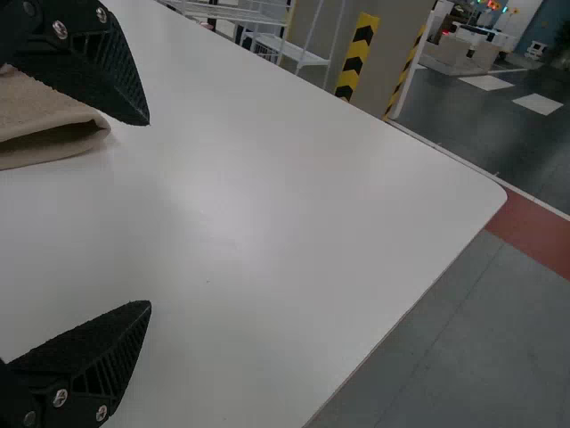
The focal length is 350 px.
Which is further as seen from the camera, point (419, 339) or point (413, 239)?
point (419, 339)

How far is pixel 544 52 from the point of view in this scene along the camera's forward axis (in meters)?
10.184

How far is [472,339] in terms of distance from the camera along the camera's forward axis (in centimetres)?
134.5

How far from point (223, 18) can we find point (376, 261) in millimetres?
1813

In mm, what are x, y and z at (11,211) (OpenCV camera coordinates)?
(-186, 0, 233)

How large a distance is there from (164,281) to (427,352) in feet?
4.150

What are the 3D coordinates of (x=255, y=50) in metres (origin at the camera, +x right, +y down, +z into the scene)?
(-0.224, -1.073, 2.317)

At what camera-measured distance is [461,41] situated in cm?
581.7

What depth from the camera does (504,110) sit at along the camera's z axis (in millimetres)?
4905

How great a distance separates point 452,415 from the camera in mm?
1086

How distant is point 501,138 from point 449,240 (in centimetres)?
407.5

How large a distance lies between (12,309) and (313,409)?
16.4cm

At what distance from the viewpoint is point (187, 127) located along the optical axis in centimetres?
38.6

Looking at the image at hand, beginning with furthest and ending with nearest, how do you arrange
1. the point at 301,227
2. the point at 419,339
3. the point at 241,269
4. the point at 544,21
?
the point at 544,21 → the point at 419,339 → the point at 301,227 → the point at 241,269

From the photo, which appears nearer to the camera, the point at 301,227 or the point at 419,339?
the point at 301,227

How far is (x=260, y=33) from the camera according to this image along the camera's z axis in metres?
2.412

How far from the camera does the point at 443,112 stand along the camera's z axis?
3981mm

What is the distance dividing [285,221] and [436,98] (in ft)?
15.590

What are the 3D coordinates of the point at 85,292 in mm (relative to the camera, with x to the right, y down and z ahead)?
(-117, 46, 200)

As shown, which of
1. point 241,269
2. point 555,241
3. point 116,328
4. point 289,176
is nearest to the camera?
point 116,328

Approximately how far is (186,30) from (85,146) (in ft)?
1.695

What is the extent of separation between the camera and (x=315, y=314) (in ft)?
0.750

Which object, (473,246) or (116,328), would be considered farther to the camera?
(473,246)
